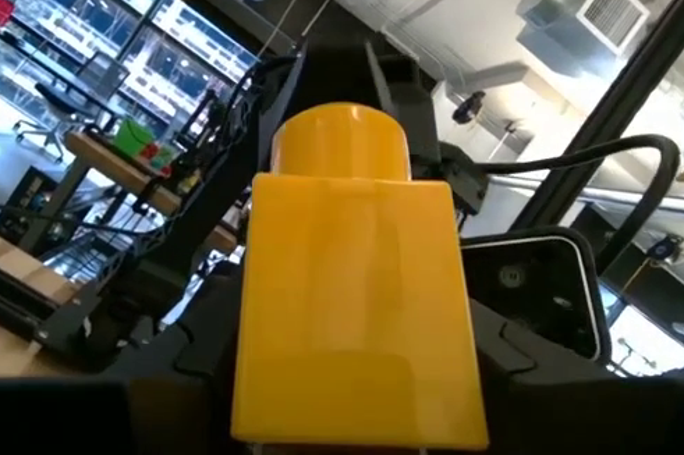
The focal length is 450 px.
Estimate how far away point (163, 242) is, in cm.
47.9
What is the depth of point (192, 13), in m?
4.02
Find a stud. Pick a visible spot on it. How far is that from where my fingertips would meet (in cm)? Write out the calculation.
Where the fingertips would meet: pixel (330, 287), depth ≈ 11.0 cm
Stud: pixel (348, 400), depth ≈ 6.1 cm
Ahead = object depth - fingertip depth = 6.1 - 11.0 = -4.9 cm
Right of the fingertips ≈ -0.2 cm
Down from the fingertips ≈ 0.7 cm
Straight-line distance = sqrt(ahead^2 + right^2 + down^2) = sqrt((-4.9)^2 + (-0.2)^2 + 0.7^2) = 5.0 cm
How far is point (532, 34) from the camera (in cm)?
287.0
